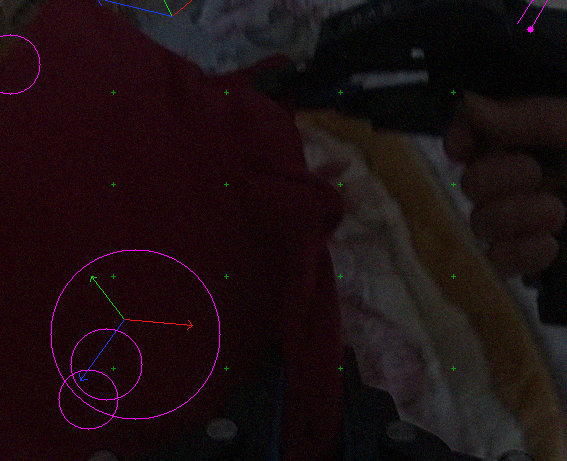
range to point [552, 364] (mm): 244
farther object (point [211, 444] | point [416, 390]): point [416, 390]
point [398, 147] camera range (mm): 410
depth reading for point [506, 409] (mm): 222
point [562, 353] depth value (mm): 248
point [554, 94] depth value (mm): 123
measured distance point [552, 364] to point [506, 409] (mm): 66
